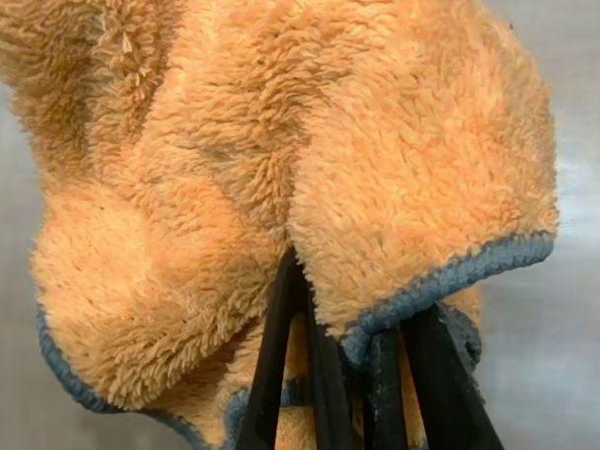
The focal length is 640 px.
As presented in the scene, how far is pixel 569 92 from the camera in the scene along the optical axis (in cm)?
15.2

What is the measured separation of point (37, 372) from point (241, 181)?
0.086 metres

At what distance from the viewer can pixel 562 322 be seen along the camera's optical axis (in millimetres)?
147

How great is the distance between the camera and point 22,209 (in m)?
0.164

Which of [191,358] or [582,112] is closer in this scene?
[191,358]

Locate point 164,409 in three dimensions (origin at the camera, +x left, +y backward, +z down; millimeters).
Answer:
(27, -124, 37)

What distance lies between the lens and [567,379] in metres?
0.145

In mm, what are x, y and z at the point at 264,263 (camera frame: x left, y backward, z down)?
(7, -119, 8)

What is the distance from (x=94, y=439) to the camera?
15.6 centimetres

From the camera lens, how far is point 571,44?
15.3cm

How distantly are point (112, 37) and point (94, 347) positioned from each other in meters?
0.055

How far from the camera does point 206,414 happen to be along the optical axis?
0.412ft

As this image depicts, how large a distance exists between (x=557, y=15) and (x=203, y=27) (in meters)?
0.087

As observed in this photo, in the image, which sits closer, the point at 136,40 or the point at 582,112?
the point at 136,40

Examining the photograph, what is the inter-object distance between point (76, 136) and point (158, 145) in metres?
0.018

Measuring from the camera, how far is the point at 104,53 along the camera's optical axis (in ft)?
0.379

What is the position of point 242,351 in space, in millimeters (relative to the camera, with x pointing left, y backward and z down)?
(11, -125, 25)

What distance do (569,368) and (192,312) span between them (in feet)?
0.294

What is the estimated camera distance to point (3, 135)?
0.545 feet

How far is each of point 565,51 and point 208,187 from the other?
0.093m

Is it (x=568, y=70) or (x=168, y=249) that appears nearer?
(x=168, y=249)
